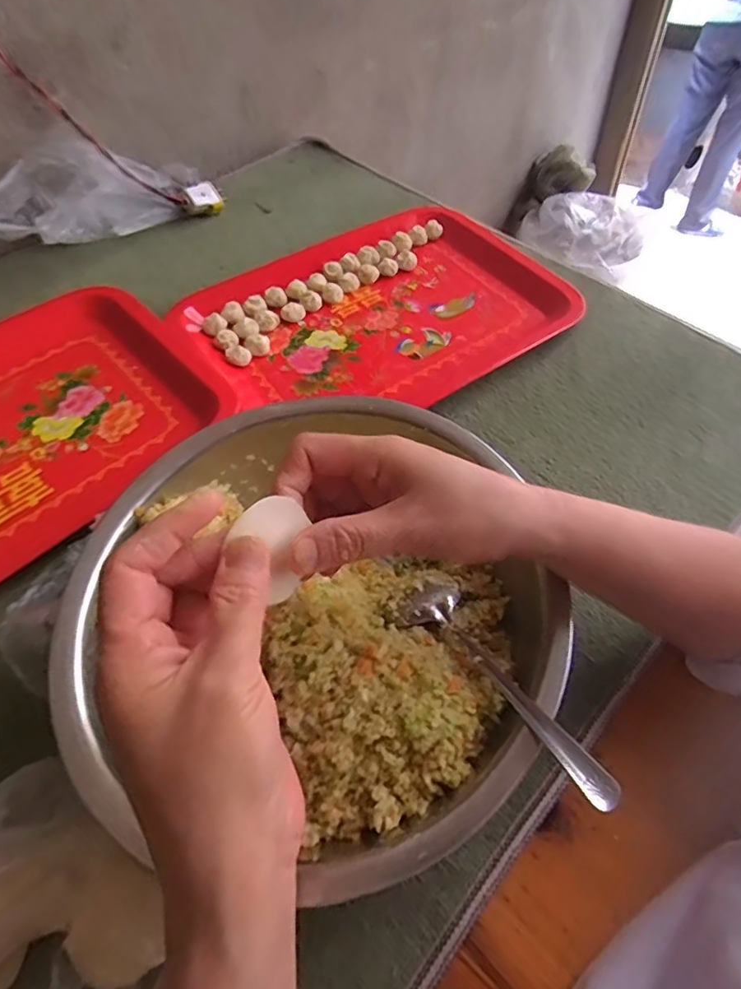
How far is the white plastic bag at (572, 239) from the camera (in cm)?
130.4
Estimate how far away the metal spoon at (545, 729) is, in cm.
29.4
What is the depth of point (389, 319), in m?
0.552
